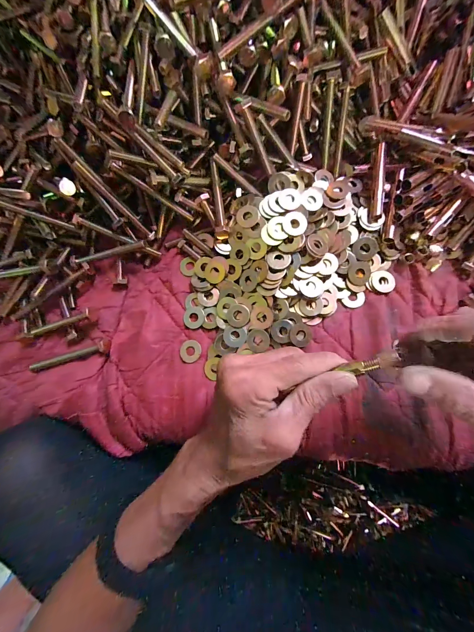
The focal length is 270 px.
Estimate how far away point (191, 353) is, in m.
0.297
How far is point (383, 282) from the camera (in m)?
0.287
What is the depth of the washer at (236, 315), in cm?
29.0
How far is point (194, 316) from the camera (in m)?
0.302
